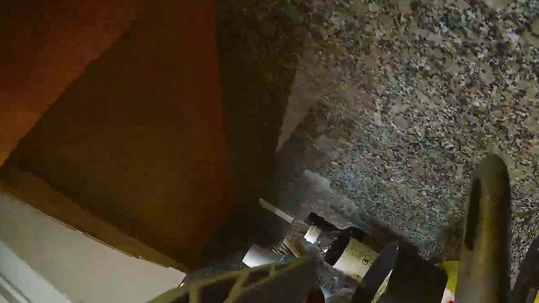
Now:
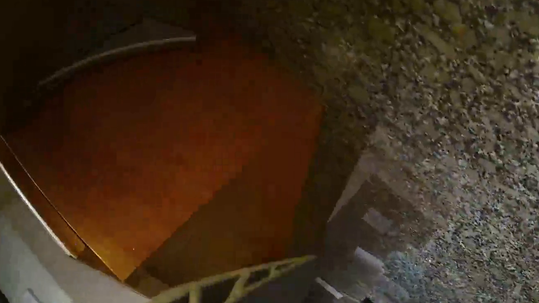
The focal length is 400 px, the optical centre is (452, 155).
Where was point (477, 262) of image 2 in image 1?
[413, 146]
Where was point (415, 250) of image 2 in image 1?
[347, 143]
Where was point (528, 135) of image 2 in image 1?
out of view
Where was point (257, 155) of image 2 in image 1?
[132, 23]
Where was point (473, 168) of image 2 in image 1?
[385, 12]
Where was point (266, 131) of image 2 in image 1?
out of view
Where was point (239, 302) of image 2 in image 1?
on the gripper
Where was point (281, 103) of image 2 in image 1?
out of view
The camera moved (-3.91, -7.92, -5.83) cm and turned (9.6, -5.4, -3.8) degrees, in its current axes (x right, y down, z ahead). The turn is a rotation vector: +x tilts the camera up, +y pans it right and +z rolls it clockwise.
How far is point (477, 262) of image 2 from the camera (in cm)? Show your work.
In image 1: (413, 146)
Lens distortion: small
Corrected for the turn = (413, 146) rotated by (-9.6, 5.4, 3.8) degrees = (449, 212)
Shift in y = 212 - 262 = -50 px
Pixels from centre = 212 - 155 = 57 px
Depth = (focal length · move down - pixels from centre · move ahead) / shift = (400 · (-7.92) - 57 · (-5.83)) / (-50) = (-3168 - (-332.31)) / (-50) = -2835.69 / (-50) = 56.7 cm
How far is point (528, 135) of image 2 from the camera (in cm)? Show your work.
In image 1: out of view, so can't triangulate
Estimated depth ≈ 34.1 cm
